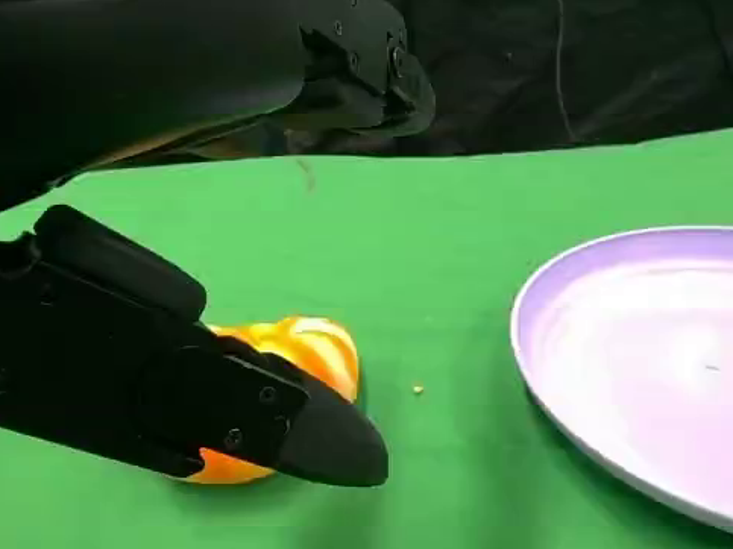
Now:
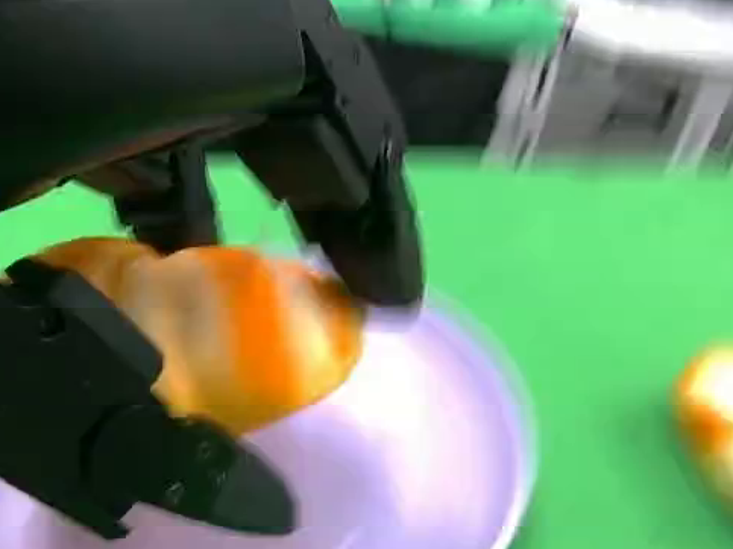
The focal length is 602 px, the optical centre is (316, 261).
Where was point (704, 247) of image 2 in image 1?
out of view
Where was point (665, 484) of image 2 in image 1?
out of view
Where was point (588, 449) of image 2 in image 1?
out of view
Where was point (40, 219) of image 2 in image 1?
[451, 212]
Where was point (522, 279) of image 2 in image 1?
out of view
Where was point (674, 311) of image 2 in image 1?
out of view
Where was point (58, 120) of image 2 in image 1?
on the gripper
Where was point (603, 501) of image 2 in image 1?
out of view
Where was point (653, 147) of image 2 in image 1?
out of view
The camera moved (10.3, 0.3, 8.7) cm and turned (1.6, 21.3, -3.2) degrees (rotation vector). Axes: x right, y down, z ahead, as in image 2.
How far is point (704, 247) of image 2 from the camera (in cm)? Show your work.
Same point in image 1: out of view, so can't triangulate
Depth by eye: about 38.7 cm
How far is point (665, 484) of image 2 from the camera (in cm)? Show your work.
Same point in image 1: out of view, so can't triangulate
Depth by eye: about 21.5 cm
